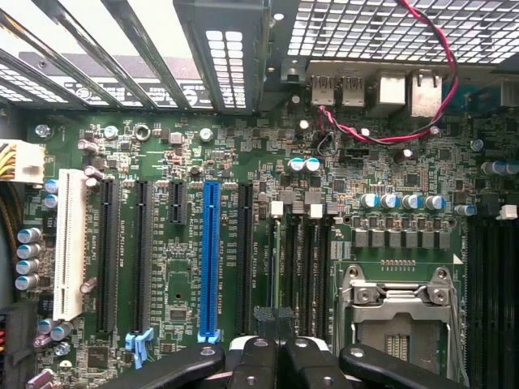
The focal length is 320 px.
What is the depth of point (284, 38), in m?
0.144
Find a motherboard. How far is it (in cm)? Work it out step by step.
Position in the image: (184, 224)
Edge pixels: (21, 250), (466, 242)
Span in pixels = sqrt((466 - 21)^2 + (250 - 242)^2) = 445 px
Actual span: about 27.1 cm
Depth = focal length * actual span / span in pixels = 320 * 27.1 / 445 = 19.5 cm
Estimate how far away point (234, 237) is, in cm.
19.7
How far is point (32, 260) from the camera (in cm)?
18.9
